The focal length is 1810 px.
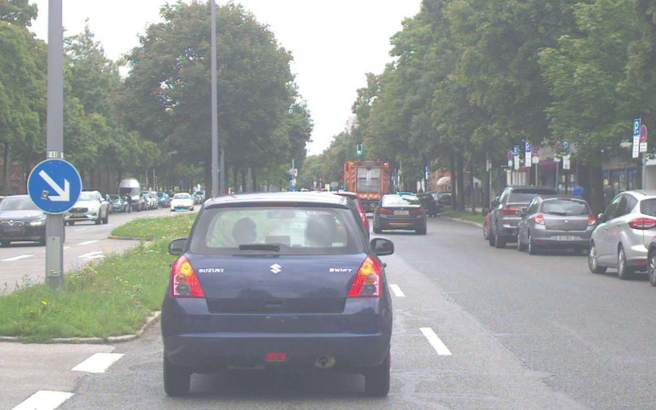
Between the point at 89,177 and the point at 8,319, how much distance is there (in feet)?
7.42

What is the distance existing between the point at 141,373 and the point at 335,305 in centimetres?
307

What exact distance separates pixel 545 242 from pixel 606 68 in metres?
4.79

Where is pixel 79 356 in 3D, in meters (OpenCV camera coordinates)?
(-2.24, 1.35, 16.33)

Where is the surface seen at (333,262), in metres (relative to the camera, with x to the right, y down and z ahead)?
(0.04, 0.40, 12.60)

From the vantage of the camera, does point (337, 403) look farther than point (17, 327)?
No

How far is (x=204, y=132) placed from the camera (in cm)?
7022

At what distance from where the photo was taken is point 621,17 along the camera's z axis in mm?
46423

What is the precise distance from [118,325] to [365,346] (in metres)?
5.97

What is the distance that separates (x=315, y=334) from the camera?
41.0ft

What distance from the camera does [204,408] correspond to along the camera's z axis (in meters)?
12.7

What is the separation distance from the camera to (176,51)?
71475mm

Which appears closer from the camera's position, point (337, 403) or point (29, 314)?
point (337, 403)

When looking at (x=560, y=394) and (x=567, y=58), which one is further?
(x=567, y=58)

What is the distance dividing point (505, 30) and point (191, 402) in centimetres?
4095

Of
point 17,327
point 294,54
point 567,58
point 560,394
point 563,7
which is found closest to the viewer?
point 560,394

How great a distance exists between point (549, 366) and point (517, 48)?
134 feet

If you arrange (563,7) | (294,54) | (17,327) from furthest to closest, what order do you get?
(294,54) → (563,7) → (17,327)

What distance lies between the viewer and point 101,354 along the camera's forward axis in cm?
1658

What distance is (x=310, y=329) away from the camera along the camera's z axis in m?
12.5

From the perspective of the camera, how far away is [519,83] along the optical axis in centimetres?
5314

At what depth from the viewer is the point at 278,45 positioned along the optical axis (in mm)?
70806

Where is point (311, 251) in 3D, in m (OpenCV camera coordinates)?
(-0.14, 0.37, 14.85)
